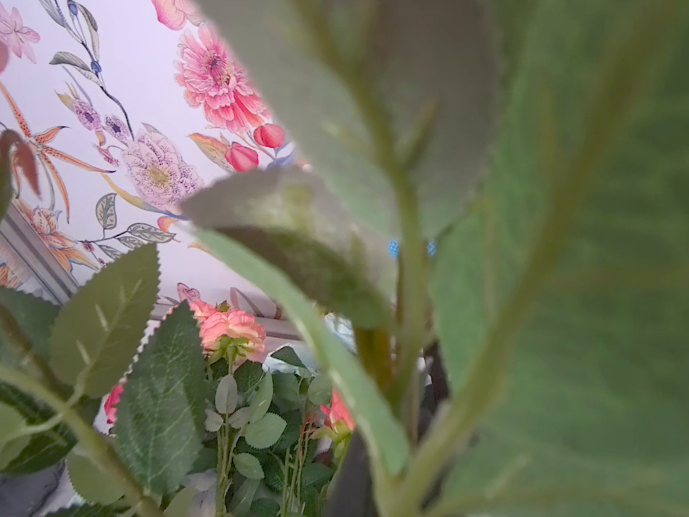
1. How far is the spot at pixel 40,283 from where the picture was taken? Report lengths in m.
About 0.781 m from the camera.
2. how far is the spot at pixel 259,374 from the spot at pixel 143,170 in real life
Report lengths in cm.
I get 28.0 cm.
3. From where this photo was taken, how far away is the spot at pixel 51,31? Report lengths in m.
About 0.455 m.
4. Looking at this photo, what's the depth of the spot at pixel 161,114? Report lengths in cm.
It's roughly 47.3 cm from the lens.
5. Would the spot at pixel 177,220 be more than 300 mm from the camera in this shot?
Yes
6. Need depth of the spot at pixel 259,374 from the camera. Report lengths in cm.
Around 50.5 cm.
